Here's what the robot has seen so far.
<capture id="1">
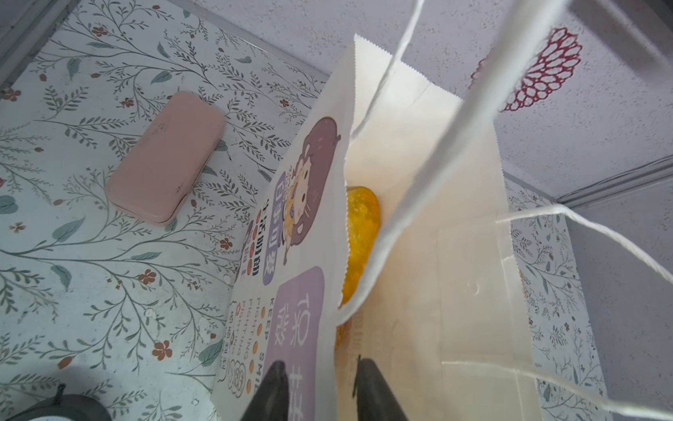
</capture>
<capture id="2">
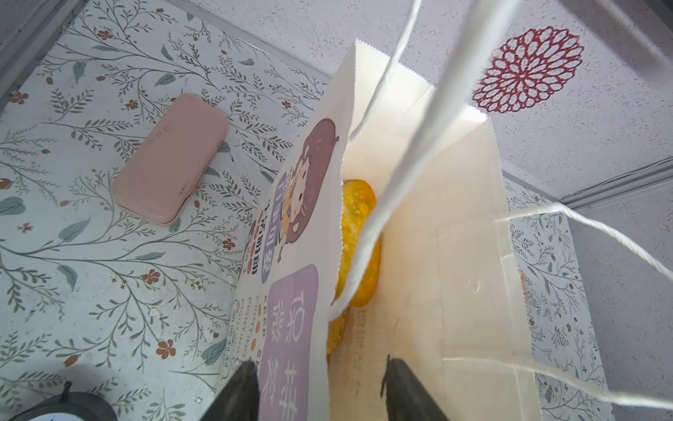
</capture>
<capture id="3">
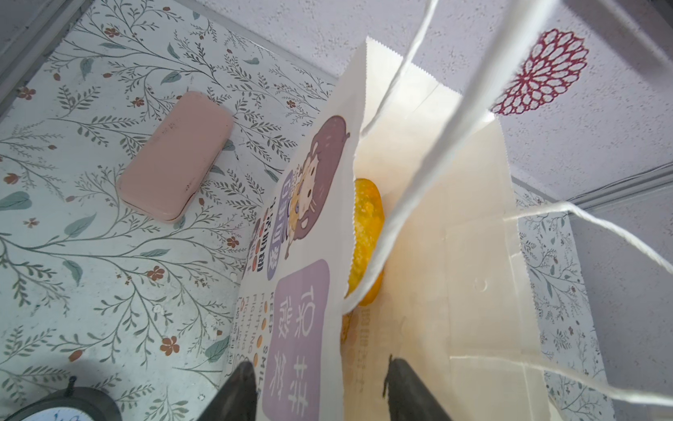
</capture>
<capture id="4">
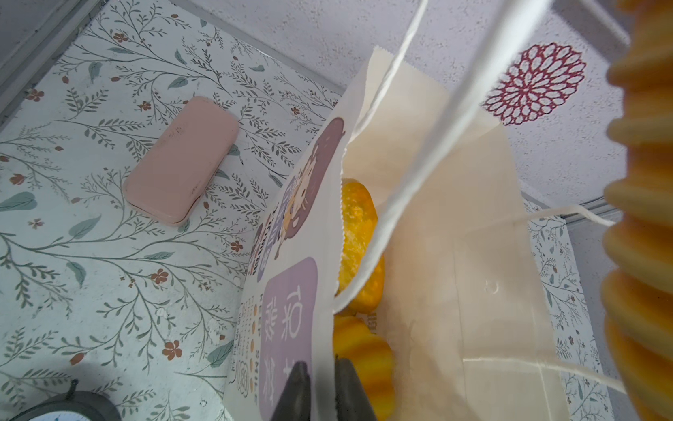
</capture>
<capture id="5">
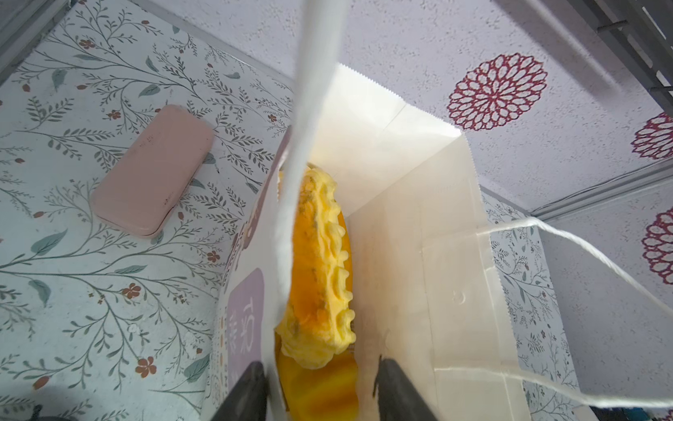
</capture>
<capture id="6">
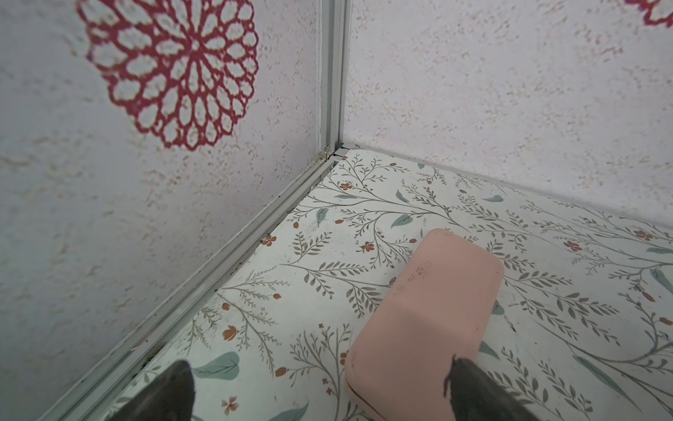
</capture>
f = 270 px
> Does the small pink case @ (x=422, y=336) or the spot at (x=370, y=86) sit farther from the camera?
The spot at (x=370, y=86)
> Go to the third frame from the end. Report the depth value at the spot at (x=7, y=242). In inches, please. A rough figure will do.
10 in
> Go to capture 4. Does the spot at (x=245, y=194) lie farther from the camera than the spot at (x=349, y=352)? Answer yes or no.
Yes
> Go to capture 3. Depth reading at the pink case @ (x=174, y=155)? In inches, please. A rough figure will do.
13 in
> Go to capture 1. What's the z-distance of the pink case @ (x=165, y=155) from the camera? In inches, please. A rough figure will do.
12 in
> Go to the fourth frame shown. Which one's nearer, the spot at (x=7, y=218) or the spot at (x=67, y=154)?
The spot at (x=7, y=218)
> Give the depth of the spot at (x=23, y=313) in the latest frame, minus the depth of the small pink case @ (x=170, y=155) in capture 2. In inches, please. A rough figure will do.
-6 in
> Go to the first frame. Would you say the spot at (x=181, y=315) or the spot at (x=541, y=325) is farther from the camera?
The spot at (x=541, y=325)
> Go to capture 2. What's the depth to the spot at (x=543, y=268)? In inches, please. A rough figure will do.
26 in
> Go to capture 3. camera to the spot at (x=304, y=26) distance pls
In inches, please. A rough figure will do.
19 in
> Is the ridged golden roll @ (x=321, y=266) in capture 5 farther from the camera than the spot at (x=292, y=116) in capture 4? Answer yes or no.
No
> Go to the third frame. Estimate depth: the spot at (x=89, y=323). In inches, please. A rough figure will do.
10 in
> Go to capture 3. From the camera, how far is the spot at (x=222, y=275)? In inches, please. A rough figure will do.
13 in
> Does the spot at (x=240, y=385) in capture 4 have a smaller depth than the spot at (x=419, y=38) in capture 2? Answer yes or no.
Yes
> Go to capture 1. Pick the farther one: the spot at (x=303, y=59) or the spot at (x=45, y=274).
The spot at (x=303, y=59)
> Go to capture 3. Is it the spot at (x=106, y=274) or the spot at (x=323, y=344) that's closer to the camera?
The spot at (x=323, y=344)
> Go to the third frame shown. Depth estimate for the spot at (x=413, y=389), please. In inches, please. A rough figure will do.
3 in
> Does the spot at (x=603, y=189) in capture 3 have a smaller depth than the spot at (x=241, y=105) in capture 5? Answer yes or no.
No
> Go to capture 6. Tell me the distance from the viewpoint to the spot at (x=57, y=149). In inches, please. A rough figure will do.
7 in
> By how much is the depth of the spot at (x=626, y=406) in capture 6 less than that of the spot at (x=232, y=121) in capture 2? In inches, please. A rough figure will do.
9 in
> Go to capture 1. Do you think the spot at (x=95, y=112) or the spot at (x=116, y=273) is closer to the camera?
The spot at (x=116, y=273)
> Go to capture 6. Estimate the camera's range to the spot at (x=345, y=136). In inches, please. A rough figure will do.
20 in
